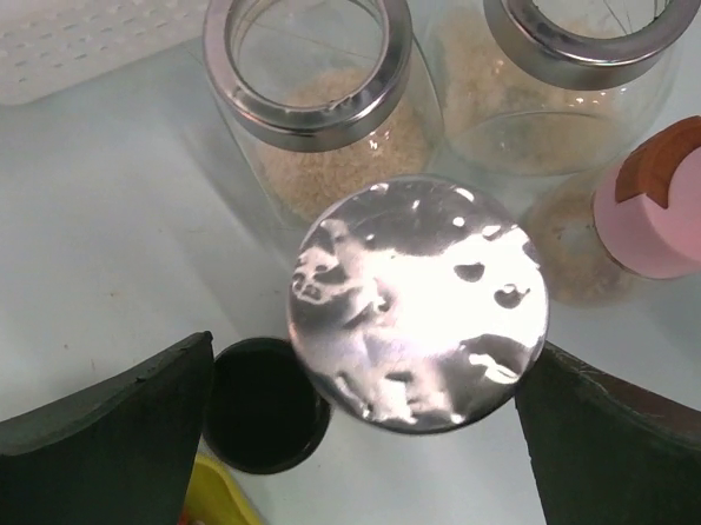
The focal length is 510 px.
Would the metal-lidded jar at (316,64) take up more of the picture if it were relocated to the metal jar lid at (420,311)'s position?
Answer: yes
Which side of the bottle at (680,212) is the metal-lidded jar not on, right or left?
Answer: right
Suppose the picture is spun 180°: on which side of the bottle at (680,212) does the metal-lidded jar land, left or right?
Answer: right
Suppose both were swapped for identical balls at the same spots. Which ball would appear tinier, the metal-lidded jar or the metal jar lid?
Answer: the metal-lidded jar
